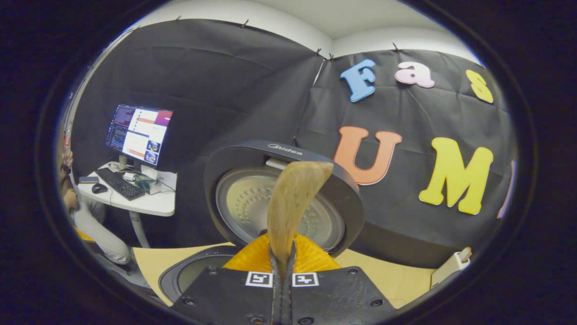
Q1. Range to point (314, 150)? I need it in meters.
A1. 0.940 meters.

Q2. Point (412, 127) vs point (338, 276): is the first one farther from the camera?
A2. Yes.

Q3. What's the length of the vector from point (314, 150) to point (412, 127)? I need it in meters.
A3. 0.581 meters.

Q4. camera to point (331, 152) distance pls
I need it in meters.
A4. 0.869 meters.

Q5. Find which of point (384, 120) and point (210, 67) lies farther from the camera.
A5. Point (210, 67).

